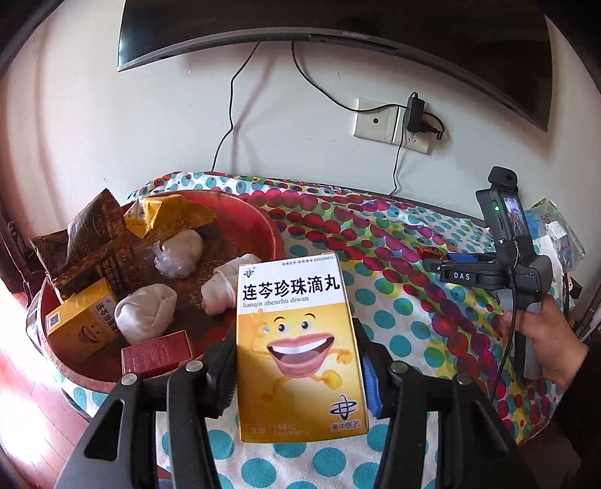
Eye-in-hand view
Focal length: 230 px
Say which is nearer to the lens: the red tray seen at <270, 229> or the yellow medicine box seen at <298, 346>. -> The yellow medicine box.
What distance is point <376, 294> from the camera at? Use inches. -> About 9.8 in.
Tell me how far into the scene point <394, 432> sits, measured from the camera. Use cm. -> About 4.4 cm.
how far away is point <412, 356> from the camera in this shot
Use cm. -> About 18.8 cm.
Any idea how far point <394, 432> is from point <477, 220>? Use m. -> About 0.623 m.
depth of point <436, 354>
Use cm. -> About 18.7 cm.
